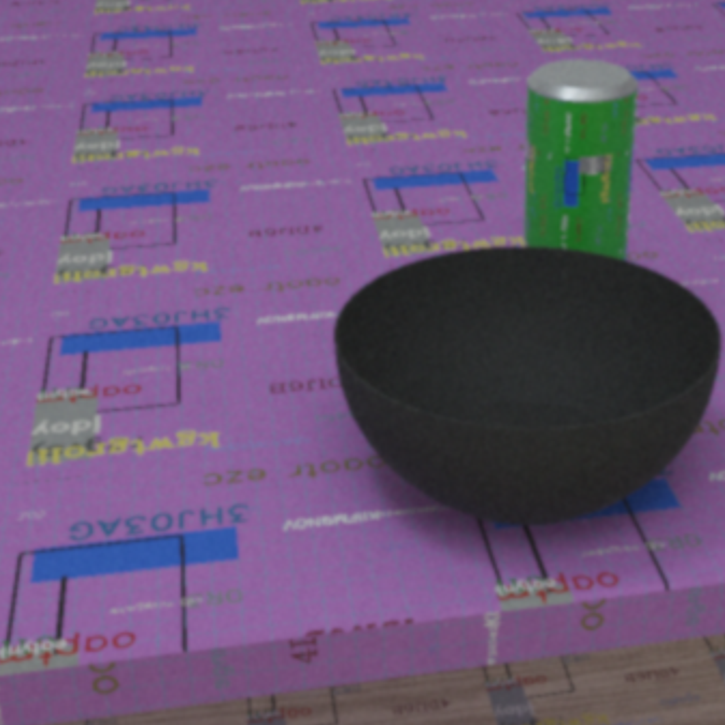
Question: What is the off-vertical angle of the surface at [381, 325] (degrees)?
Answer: about 13 deg

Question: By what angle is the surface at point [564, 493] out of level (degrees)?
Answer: about 66 deg

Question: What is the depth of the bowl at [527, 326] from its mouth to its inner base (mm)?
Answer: about 65 millimeters

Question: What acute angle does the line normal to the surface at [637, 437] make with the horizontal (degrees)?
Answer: about 5 deg

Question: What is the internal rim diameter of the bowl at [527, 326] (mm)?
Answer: about 158 millimeters

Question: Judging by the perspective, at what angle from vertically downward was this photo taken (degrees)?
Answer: about 61 deg

